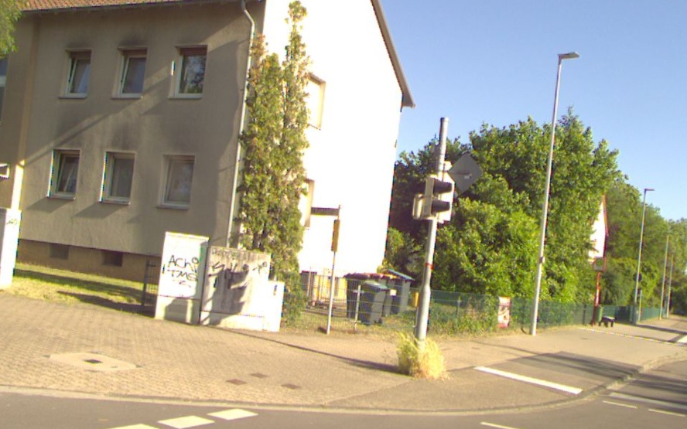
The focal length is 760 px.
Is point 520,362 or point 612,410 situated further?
point 520,362

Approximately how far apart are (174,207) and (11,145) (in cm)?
621

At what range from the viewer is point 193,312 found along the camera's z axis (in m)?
13.3

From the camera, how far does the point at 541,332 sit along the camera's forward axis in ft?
84.9

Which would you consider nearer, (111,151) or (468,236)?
(111,151)

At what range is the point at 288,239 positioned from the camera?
14233mm

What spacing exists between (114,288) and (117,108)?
612cm

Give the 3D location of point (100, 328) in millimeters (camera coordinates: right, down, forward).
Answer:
(-3502, 1594, 10864)

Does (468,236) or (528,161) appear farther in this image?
(528,161)

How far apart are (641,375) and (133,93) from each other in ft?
48.2

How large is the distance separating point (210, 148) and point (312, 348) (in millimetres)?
8455

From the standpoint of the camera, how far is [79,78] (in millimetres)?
22150

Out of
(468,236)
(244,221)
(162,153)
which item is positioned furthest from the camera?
(468,236)

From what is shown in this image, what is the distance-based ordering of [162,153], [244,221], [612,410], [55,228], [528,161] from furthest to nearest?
1. [528,161]
2. [55,228]
3. [162,153]
4. [244,221]
5. [612,410]

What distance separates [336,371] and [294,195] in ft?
15.7

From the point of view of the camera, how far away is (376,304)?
16206 mm

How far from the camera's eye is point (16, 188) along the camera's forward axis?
21957 mm

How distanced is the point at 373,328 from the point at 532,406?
6224 mm

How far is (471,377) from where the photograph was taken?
11.6 m

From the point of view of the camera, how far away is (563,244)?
3178 cm

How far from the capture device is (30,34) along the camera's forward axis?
22.2 m

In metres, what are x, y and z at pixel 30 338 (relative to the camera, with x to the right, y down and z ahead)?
(-3.89, 1.48, 9.32)

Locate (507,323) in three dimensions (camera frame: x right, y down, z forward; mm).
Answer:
(4766, 3072, 22320)
